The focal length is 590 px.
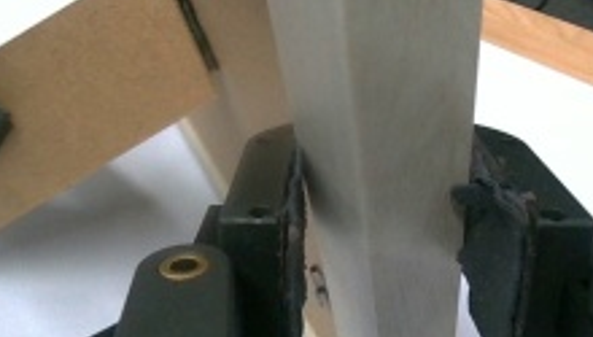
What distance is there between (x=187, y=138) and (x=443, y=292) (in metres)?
0.239

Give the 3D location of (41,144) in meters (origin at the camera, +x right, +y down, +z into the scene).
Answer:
(-0.093, -0.009, 0.217)

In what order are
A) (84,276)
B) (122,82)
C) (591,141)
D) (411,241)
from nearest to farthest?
(411,241) → (122,82) → (84,276) → (591,141)

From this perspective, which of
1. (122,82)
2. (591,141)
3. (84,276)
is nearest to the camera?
(122,82)

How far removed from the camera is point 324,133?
84 millimetres

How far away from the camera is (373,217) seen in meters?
0.084

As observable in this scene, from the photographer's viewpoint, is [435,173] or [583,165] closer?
[435,173]

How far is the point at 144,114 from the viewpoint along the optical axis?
21.1 cm

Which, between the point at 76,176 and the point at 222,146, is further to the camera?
the point at 222,146

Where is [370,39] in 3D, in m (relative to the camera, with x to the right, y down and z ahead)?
(0.009, -0.015, 0.067)

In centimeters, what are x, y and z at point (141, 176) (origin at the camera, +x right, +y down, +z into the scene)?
(-8.0, 0.4, 30.9)

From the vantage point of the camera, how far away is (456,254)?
10.0 cm

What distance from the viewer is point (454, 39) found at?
73 millimetres

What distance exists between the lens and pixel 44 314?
0.250m

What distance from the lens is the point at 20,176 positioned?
222 mm

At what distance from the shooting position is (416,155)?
0.081m

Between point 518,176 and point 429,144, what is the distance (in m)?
0.014

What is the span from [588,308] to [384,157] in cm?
3.1

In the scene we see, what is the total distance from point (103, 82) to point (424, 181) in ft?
0.506

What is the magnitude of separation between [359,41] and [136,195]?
250mm

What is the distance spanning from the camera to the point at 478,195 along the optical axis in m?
0.087

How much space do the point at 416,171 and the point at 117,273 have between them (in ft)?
0.688
